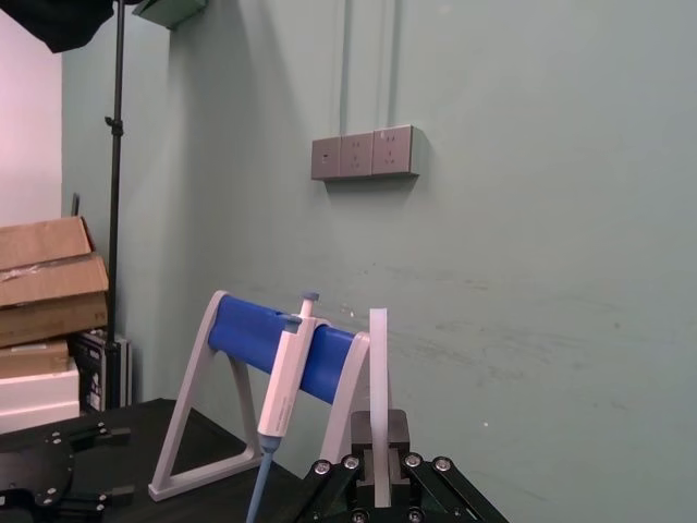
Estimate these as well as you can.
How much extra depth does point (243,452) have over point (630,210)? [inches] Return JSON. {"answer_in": 4.2}
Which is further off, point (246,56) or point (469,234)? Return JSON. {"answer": "point (246,56)"}
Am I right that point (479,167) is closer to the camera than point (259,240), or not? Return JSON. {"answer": true}
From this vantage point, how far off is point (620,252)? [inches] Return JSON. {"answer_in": 23.6}
